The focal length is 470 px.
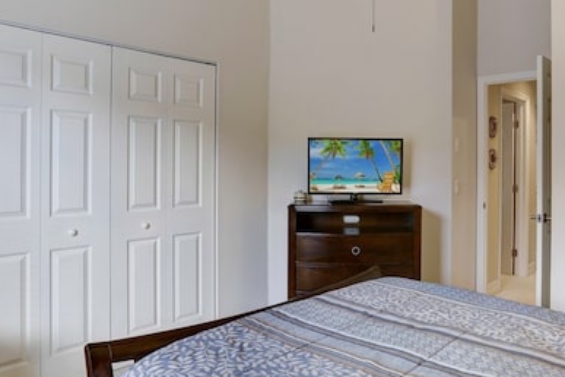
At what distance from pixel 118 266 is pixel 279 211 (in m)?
1.28

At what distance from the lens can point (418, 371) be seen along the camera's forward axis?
1.23m

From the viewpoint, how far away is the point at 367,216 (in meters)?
3.40

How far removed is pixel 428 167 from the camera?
3567 mm

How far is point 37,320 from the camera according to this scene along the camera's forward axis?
2.74 meters

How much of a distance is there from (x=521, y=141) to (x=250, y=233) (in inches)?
132

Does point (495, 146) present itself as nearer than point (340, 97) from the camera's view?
No

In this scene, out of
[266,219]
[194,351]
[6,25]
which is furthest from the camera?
[266,219]

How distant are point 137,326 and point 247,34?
222cm

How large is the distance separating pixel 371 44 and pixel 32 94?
236cm

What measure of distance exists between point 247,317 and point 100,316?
1.61 metres

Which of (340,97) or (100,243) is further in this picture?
(340,97)

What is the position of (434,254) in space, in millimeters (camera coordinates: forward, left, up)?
(3608, -1209, -524)

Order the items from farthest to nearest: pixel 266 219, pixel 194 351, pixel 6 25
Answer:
pixel 266 219 > pixel 6 25 > pixel 194 351

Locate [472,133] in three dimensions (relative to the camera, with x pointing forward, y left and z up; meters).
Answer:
(3.82, -1.63, 0.47)

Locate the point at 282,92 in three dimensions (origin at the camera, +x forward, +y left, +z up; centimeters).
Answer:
(375, -1, 78)

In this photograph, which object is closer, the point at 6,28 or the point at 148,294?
the point at 6,28

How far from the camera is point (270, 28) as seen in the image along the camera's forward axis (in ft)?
12.2

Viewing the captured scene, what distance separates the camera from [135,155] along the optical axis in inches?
120

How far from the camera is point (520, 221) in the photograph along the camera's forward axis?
16.6 ft

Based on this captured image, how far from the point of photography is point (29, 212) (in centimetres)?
268

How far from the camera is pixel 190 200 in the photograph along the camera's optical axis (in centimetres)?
335

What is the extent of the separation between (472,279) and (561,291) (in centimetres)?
136
